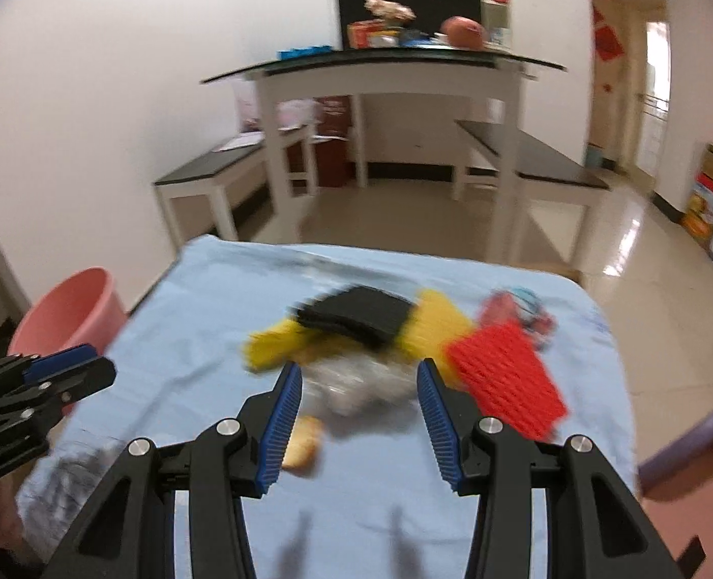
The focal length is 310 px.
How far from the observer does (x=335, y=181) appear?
6.040 feet

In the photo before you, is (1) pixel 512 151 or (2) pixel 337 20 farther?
(2) pixel 337 20

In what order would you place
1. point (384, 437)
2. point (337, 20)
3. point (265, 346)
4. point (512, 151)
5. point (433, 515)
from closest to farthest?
point (433, 515) → point (384, 437) → point (265, 346) → point (512, 151) → point (337, 20)

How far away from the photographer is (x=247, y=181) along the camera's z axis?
161.3 cm

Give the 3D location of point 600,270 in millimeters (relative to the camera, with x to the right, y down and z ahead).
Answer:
(1092, -84, 1086)

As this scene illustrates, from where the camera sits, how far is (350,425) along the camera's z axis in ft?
0.69

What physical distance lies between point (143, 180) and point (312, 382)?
3.710 feet

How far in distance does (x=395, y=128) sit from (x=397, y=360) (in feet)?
6.00

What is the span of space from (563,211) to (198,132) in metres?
1.98

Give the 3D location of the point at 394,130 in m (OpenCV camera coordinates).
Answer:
(0.227, -0.965, 1.722)

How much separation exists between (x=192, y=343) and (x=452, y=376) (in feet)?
0.80

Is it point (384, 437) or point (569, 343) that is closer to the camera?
point (384, 437)

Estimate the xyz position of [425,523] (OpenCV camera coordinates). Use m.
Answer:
(0.041, 0.141, 0.147)

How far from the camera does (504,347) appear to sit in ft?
0.64

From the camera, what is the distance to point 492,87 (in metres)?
0.54

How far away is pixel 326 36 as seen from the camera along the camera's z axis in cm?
140.8

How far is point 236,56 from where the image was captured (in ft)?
3.98

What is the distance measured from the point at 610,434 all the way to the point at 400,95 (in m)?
1.89

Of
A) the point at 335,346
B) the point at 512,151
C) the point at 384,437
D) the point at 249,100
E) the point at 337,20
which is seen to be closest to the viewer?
the point at 384,437

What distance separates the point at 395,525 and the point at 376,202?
1625 mm

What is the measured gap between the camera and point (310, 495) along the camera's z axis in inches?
6.63

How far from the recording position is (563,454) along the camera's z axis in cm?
6.1

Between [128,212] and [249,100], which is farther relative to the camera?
[249,100]
